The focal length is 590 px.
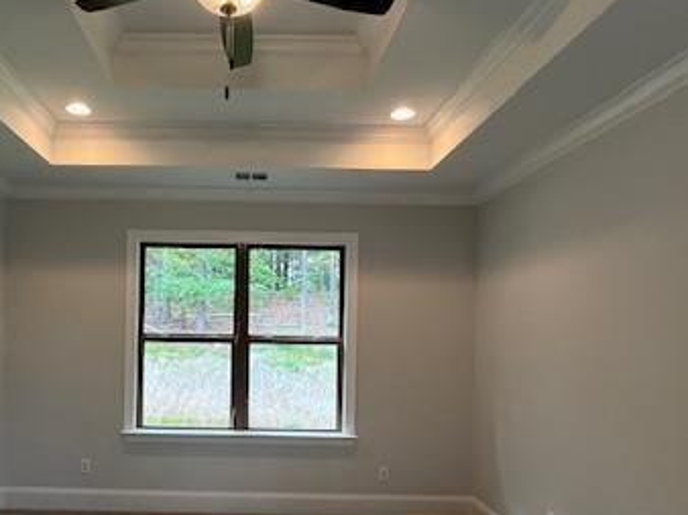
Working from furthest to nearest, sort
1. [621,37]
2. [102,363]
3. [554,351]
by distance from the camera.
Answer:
[102,363] > [554,351] > [621,37]

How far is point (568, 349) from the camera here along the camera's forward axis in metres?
3.43

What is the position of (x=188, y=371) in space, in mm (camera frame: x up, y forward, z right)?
(-896, 4453, -1233)

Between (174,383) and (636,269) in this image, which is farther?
(174,383)

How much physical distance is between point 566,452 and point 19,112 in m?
3.56

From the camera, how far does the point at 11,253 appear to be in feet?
13.8

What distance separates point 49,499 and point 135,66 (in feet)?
10.3

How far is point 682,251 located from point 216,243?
2993 millimetres

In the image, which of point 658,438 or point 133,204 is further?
point 133,204

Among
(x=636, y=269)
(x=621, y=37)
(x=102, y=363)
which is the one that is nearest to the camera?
(x=621, y=37)

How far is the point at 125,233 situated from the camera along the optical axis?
173 inches

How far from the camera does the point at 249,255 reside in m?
4.64

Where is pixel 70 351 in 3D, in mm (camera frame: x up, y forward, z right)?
(-708, 4208, -2098)

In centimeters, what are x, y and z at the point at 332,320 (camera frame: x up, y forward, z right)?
(-51, 469, -11)

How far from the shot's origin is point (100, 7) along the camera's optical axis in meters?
2.12

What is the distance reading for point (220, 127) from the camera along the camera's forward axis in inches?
154

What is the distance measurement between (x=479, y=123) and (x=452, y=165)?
720mm

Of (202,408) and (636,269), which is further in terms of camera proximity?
(202,408)

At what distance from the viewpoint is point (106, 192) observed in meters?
4.37

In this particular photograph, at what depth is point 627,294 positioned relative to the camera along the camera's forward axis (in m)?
3.00

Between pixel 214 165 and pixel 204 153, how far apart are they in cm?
10

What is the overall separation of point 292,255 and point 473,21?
93.6 inches

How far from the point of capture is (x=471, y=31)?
2831 millimetres
